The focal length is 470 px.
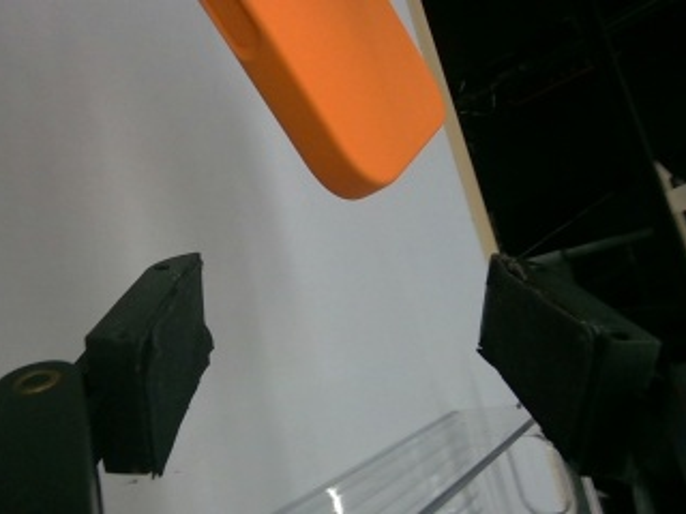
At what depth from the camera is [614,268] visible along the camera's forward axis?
5.613 ft

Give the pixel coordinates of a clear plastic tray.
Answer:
[429,459]

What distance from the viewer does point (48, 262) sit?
16.8 centimetres

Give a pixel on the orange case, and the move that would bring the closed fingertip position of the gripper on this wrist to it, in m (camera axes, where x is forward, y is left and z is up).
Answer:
(344, 86), offset (-0.004, -0.001, 0.046)

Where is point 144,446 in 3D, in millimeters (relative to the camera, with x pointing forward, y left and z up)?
(65, 29, -27)

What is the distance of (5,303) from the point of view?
0.502 ft

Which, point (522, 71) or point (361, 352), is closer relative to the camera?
point (361, 352)

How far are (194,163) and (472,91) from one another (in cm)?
185.4

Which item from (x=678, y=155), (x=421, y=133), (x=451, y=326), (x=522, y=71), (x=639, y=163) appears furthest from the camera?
(x=522, y=71)

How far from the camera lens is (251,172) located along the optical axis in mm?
265

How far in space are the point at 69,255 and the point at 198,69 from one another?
13.5 cm

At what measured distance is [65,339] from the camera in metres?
0.165

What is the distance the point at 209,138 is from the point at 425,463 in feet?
0.791

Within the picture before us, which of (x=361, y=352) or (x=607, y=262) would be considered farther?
(x=607, y=262)

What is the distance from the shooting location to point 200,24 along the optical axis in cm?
26.7

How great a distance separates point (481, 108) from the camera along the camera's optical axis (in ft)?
6.491

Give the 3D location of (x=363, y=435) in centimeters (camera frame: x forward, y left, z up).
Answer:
(27.1, -1.1, -10.3)

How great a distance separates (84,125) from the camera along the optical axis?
0.638 ft

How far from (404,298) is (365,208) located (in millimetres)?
71
